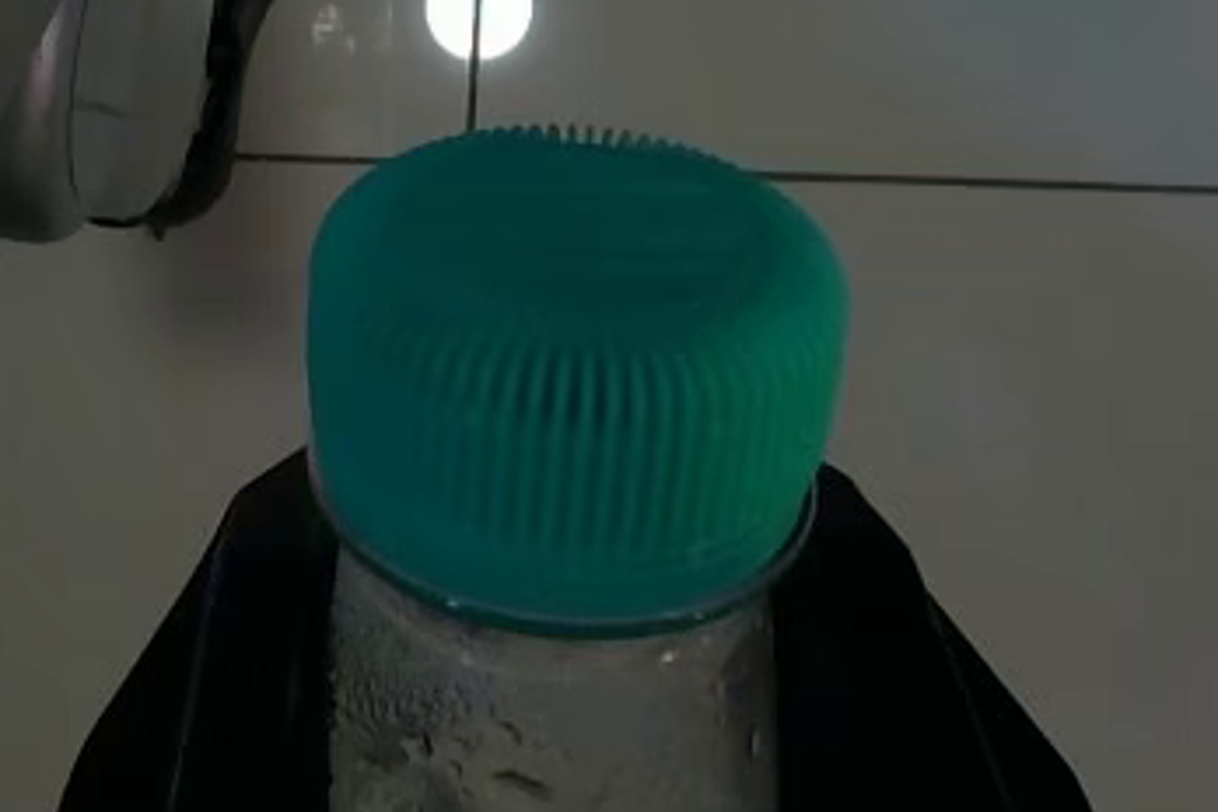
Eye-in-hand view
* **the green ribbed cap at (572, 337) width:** 2.8 centimetres.
